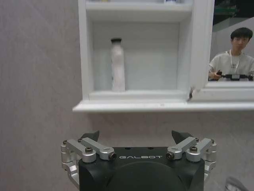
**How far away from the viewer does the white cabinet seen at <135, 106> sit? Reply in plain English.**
The white cabinet seen at <135, 106> has a depth from the camera of 39.3 centimeters.

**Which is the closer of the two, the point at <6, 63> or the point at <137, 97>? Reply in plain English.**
Depth-wise, of the point at <6, 63> and the point at <137, 97>, the nearer is the point at <137, 97>.

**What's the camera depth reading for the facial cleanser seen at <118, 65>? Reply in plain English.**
The facial cleanser seen at <118, 65> is at a depth of 43.5 centimeters.

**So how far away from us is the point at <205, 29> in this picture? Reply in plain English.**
The estimated depth of the point at <205, 29> from the camera is 37.8 centimeters.

